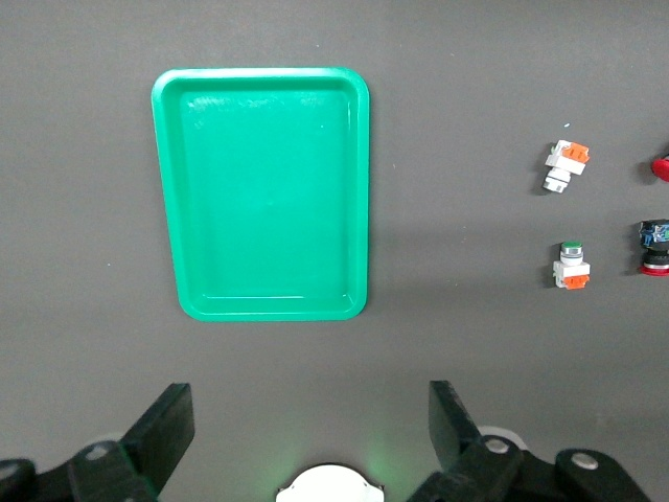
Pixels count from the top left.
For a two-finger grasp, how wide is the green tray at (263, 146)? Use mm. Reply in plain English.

It measures about 263 mm.

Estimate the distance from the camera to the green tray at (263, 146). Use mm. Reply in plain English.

The green tray at (263, 146) sits about 533 mm away.

